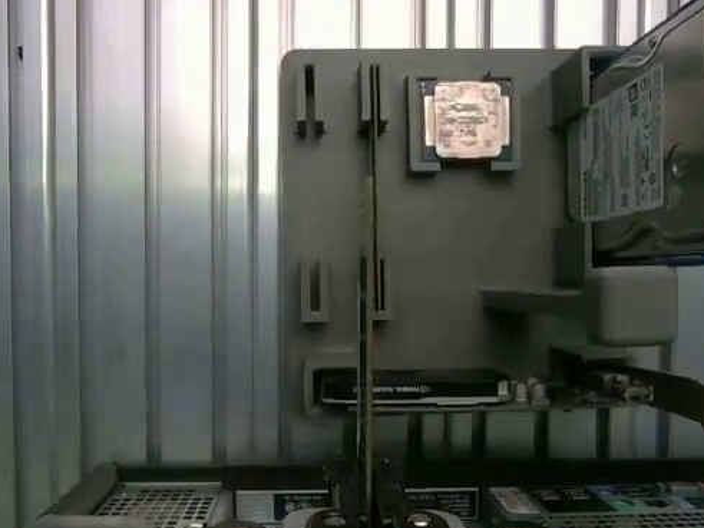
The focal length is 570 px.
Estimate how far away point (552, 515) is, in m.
0.29
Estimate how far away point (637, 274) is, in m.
0.20
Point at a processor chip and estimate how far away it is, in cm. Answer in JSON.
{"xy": [469, 109], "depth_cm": 32.2}
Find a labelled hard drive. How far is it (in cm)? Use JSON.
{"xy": [673, 128], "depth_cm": 23.6}
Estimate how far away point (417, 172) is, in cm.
33.1
